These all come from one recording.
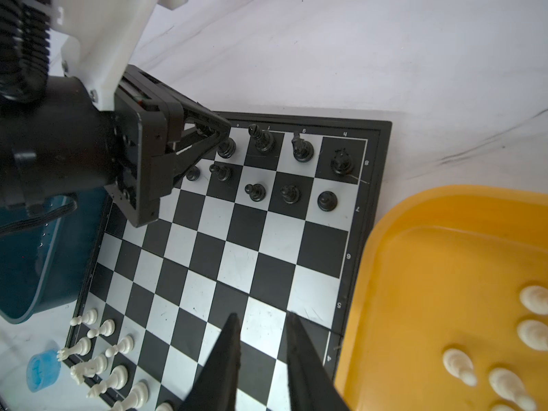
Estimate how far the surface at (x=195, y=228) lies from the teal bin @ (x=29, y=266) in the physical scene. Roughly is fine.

Taking depth into account, the teal bin @ (x=29, y=266) and the surface at (x=195, y=228) are 32 cm apart.

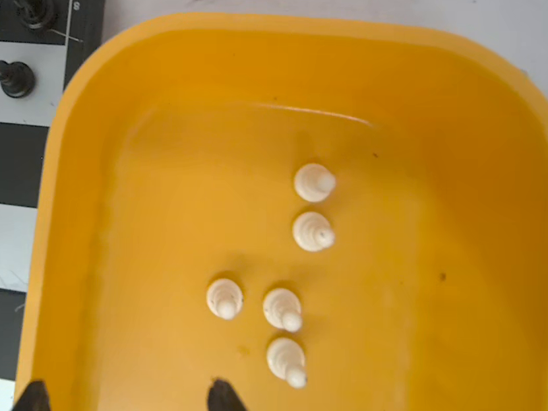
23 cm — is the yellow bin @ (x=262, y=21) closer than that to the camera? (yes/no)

yes

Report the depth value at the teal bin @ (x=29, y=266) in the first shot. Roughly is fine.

The teal bin @ (x=29, y=266) in the first shot appears at a camera distance of 34 cm.

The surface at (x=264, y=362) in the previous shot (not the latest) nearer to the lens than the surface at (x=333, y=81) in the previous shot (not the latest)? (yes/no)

yes

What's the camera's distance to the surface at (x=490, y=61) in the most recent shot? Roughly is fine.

The surface at (x=490, y=61) in the most recent shot lies at roughly 16 cm from the camera.

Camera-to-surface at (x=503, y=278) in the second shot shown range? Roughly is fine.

The camera's distance to the surface at (x=503, y=278) in the second shot shown comes out to 18 cm.

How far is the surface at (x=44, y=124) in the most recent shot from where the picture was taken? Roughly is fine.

Relative to the camera, the surface at (x=44, y=124) in the most recent shot sits at a depth of 18 cm.

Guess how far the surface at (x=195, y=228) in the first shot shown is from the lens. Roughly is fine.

The scene depth at the surface at (x=195, y=228) in the first shot shown is 24 cm.

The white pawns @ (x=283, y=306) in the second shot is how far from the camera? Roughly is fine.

From the look of it, the white pawns @ (x=283, y=306) in the second shot is 20 cm from the camera.

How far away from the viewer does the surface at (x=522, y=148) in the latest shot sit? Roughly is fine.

The z-distance from the camera to the surface at (x=522, y=148) in the latest shot is 17 cm.

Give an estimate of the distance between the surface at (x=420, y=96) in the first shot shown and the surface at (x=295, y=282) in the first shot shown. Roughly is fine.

Measured in 3D, the distance from the surface at (x=420, y=96) in the first shot shown to the surface at (x=295, y=282) in the first shot shown is 18 cm.

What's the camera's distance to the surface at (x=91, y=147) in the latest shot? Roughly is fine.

Relative to the camera, the surface at (x=91, y=147) in the latest shot sits at a depth of 17 cm.

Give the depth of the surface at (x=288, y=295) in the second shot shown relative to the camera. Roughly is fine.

The camera is separated from the surface at (x=288, y=295) in the second shot shown by 21 cm.

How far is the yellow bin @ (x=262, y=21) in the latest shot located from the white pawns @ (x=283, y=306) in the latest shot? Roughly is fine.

Going straight from the yellow bin @ (x=262, y=21) in the latest shot to the white pawns @ (x=283, y=306) in the latest shot covers 11 cm.

